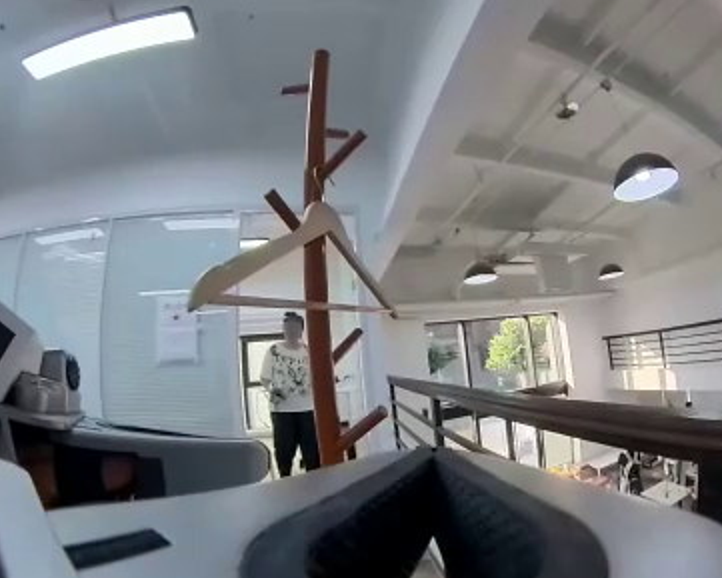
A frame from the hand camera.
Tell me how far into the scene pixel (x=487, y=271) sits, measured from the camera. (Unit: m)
Roughly 4.075 m.
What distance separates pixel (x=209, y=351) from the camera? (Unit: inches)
Roughly 84.5 in.
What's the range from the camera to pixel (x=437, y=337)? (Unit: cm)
Roughly 570.1 cm.
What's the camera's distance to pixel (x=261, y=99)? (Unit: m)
Roughly 2.637 m.
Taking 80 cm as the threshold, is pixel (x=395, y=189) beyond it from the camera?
Yes.
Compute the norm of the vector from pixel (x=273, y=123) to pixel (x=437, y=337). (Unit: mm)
Roughly 4547 mm.
